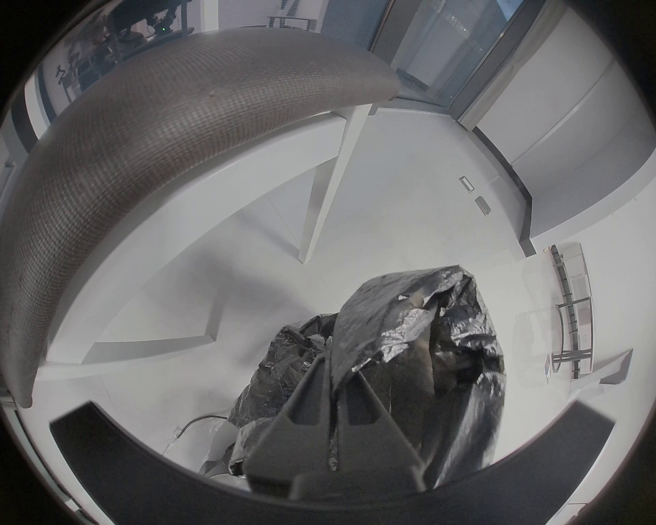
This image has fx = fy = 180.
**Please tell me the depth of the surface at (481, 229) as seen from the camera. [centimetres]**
About 77.5 cm.

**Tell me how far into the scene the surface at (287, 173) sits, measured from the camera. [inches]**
It's roughly 5.2 in from the lens.

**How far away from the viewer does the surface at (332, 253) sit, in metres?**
0.521 m or so.

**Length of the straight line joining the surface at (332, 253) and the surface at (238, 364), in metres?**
Around 0.393 m.

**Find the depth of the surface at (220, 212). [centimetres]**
10.9 cm, roughly.

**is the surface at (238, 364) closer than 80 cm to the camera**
yep

